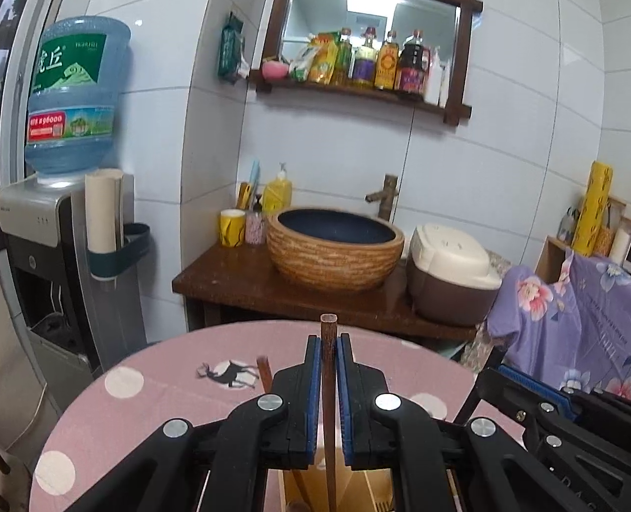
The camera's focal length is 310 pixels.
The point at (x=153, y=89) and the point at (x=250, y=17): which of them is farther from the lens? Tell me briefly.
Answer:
The point at (x=250, y=17).
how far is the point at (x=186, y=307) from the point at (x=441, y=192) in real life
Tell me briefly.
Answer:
approx 36.6 in
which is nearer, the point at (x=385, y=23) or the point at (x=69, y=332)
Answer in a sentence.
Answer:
That's the point at (x=69, y=332).
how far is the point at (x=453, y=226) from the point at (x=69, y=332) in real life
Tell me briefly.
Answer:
52.1 in
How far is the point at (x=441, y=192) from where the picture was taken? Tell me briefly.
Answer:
Depth: 40.3 in.
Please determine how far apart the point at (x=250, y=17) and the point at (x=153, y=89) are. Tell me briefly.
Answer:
Around 17.6 in, point to point.
